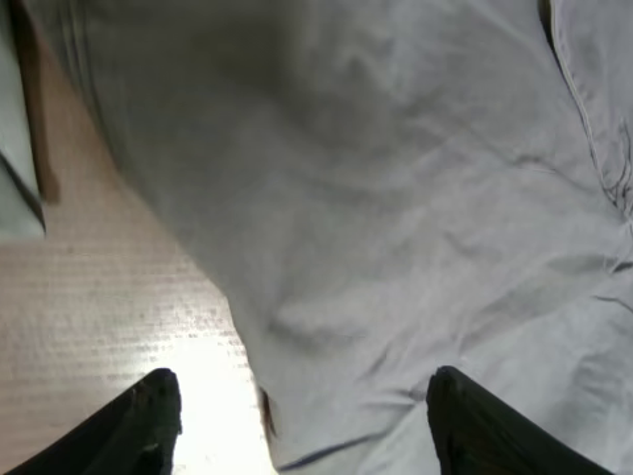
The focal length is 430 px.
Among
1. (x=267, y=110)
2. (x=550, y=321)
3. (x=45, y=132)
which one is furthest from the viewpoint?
(x=550, y=321)

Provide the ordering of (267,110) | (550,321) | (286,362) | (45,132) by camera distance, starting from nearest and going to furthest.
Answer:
1. (45,132)
2. (267,110)
3. (286,362)
4. (550,321)

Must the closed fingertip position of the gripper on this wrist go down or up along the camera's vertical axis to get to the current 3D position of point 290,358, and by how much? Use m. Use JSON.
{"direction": "down", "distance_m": 0.028}

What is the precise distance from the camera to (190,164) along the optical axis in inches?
7.03

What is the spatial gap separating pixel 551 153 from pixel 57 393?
11.11 inches

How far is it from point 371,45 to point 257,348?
0.502 ft

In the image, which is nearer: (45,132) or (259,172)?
(45,132)

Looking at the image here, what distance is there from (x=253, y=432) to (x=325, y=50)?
191 millimetres

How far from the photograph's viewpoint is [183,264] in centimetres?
18.8

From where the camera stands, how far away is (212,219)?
18.8cm

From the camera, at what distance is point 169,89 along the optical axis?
168 mm

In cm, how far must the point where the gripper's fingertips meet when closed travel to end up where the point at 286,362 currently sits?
12.9

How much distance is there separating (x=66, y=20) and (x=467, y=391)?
0.570 ft

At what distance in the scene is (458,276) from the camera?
24.7 cm

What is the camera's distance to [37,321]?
172 millimetres

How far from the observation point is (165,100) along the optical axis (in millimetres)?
169

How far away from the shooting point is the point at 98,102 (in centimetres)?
16.0

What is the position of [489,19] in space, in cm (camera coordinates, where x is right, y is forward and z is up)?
(8.5, 21.2, 10.8)

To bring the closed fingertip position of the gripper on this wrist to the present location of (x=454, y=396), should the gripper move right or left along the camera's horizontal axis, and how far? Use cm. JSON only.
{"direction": "right", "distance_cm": 3.0}

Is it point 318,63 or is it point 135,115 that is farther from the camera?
point 318,63

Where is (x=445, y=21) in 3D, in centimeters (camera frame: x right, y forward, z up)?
(6.1, 20.3, 10.2)

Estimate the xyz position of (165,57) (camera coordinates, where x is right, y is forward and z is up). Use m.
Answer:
(-0.059, 0.165, 0.070)

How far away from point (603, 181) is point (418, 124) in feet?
0.465

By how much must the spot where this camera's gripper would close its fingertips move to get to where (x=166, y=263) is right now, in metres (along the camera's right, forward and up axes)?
(-0.062, 0.090, 0.023)

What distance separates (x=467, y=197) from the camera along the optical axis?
235mm

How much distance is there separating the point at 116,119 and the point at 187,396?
0.428ft

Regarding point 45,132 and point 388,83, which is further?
point 388,83
